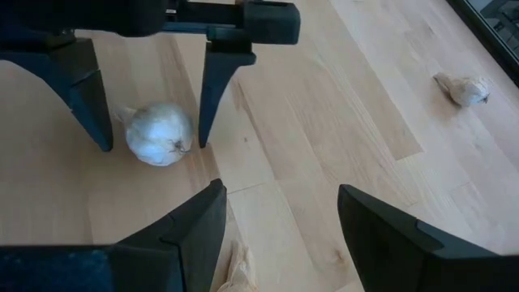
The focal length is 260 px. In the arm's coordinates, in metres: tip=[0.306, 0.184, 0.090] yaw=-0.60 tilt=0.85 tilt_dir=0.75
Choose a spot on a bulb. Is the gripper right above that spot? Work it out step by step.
Bulb: pixel (159, 135)
Going straight down, the gripper lands at: (241, 229)
Offset right in the image: about -0.065 m
Offset up in the image: about 0.051 m
Image right, in the arm's axes = (cos(yaw), sin(yaw)) = (cos(-0.60), sin(-0.60)) = (0.825, -0.565)
Image up, in the arm's axes = (-sin(yaw), cos(yaw)) = (0.565, 0.825)
Move = offset right * image right + offset up * image up = -0.065 * (0.825, -0.565) + 0.051 * (0.565, 0.825) = (-0.025, 0.079) m
Goal = tip + move = (0.306, 0.184) + (-0.025, 0.079) = (0.281, 0.263) m
Length of the move = sqrt((-0.025)^2 + 0.079^2) = 0.083 m
Lined up (within 0.02 m)? 0.083 >= 0.02, so no
